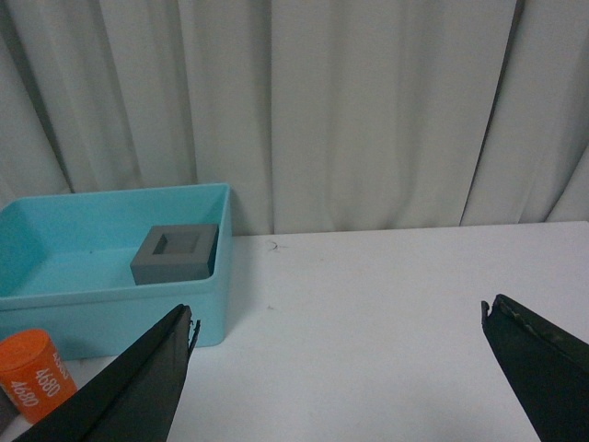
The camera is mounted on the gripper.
> How far is it from the fingertips to the gray square-recess cube seen at (175, 253)? Use centimeters. Format: JSON
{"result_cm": 38.8}
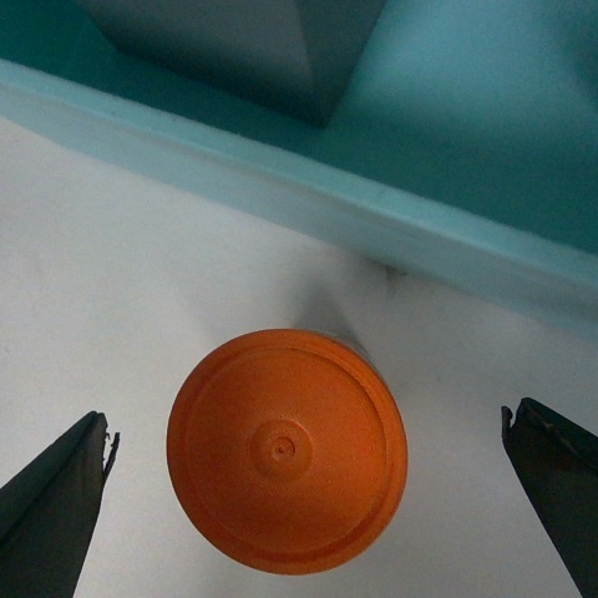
> How far is it from the fingertips to the gray square-recess cube? Use centimeters. Format: JSON
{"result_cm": 9.4}
